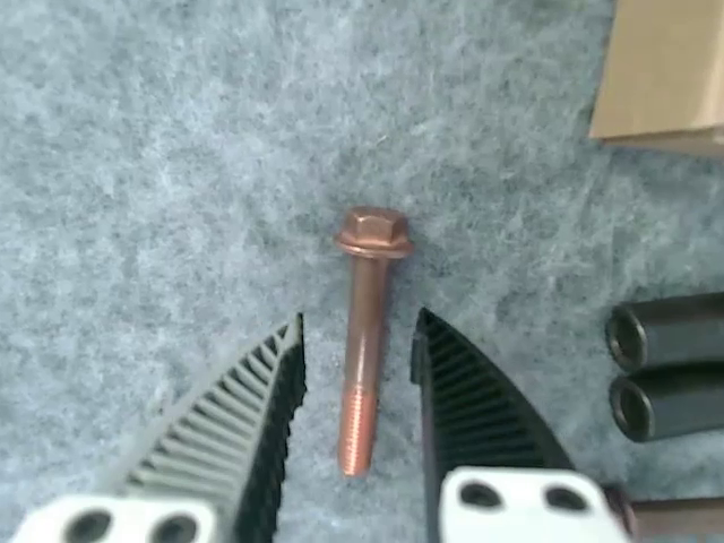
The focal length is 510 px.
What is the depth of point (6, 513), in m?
0.144
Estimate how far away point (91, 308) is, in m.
0.132
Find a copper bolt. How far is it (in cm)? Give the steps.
Pixel: (364, 339)
Opposite edges: (373, 208), (375, 429)
Apparent span = √((375 - 373)² + (429 - 208)²) = 221 px
True span ≈ 6.0 cm
Depth = focal length · true span / apparent span = 510 · 6.0 / 221 = 13.8 cm
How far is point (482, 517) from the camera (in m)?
0.070
